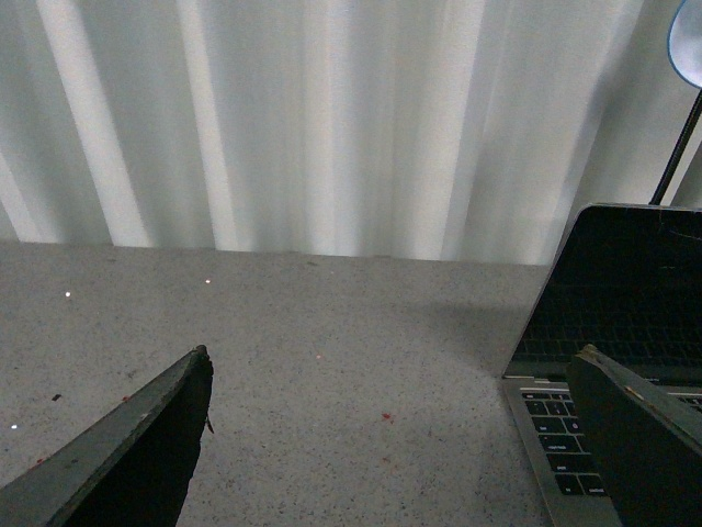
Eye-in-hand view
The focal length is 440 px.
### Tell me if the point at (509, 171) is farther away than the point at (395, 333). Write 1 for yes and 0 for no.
1

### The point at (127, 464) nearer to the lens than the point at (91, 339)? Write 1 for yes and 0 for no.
1

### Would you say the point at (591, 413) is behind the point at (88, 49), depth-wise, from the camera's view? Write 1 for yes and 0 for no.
0

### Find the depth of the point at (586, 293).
0.351 meters.

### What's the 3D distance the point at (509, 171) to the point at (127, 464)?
approx 0.606 meters

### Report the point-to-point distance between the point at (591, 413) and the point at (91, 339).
Close to 0.500 meters.

